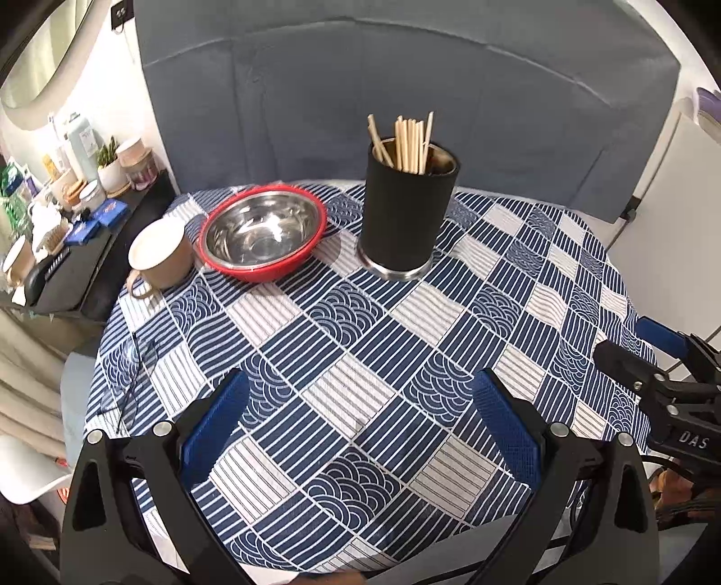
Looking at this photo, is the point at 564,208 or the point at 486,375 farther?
the point at 564,208

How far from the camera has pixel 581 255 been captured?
459mm

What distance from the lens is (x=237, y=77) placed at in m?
0.32

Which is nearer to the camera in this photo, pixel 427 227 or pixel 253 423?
pixel 253 423

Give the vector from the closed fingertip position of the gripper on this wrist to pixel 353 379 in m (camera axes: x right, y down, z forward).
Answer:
(-0.007, 0.061, 0.167)

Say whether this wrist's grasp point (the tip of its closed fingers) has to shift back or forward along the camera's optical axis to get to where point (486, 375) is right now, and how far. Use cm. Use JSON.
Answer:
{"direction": "back", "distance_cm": 3.1}

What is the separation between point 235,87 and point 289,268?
334 millimetres

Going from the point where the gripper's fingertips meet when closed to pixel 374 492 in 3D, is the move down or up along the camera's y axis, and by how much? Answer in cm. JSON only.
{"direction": "down", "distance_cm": 16.5}

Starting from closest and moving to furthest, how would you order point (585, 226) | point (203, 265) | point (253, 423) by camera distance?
point (253, 423) < point (203, 265) < point (585, 226)

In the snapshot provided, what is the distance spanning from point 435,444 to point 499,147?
52.0 cm

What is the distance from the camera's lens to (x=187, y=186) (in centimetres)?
48.3

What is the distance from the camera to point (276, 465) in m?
0.23

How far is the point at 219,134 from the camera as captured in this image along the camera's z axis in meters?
0.40

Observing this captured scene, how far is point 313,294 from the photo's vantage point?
0.36 meters

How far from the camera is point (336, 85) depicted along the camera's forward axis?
35.2 cm

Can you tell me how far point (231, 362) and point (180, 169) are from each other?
1.424 ft

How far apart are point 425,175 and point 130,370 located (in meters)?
0.44

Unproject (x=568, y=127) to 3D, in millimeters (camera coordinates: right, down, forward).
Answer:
(429, -340, 369)

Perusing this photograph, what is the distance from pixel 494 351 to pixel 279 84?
51.4 cm

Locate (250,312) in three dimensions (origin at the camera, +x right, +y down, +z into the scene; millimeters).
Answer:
(-140, 26, 338)

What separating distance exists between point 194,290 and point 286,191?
0.20 m

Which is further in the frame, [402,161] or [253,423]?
[402,161]

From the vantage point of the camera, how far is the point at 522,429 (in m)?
0.07

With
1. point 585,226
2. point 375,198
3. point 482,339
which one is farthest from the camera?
point 585,226

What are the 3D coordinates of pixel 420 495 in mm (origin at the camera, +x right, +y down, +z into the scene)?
(62, 207, 223)

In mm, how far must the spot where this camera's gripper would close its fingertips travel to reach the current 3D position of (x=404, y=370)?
191

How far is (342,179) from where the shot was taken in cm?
51.0
